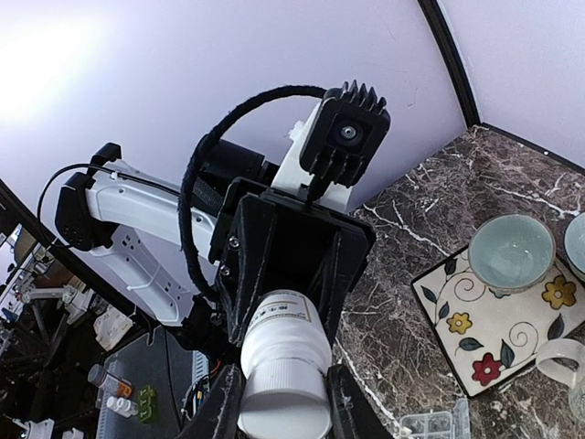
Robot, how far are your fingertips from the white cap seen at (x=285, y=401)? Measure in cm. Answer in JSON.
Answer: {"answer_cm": 1.6}
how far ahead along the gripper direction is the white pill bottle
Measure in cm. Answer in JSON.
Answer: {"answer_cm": 0.6}
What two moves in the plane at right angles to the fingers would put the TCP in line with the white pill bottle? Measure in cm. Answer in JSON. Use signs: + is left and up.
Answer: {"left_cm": 0.0, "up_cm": 1.0}
